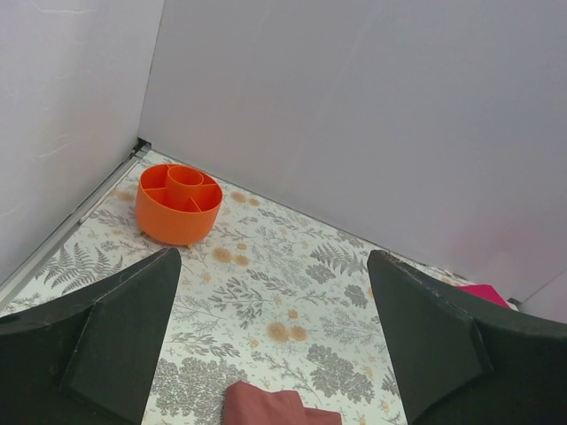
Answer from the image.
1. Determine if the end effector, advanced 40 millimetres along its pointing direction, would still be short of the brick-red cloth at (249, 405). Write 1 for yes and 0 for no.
0
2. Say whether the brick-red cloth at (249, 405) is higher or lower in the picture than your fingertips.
Lower.
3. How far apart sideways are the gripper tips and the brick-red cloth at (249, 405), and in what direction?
3.5 centimetres to the left.
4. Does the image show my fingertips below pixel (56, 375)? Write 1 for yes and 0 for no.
0.
